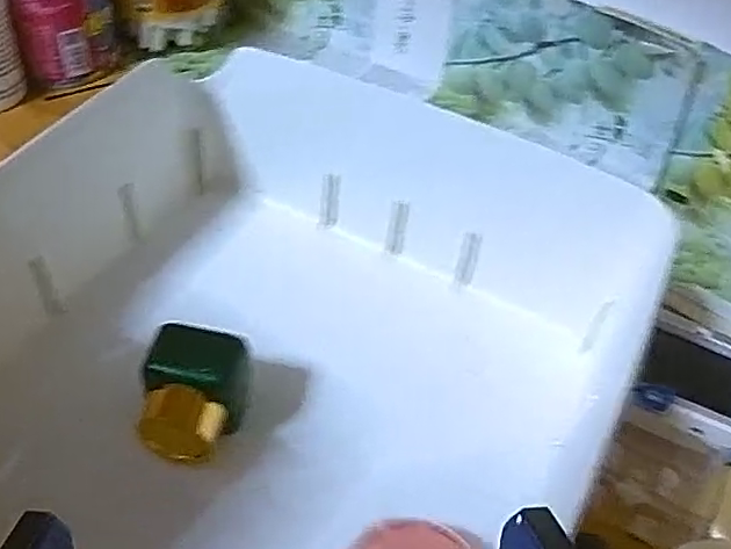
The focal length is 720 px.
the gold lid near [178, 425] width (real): 1.2 inches
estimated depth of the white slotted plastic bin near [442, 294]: 13.7 inches
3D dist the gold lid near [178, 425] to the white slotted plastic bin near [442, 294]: 6.0 inches
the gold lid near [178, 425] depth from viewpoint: 10.5 inches
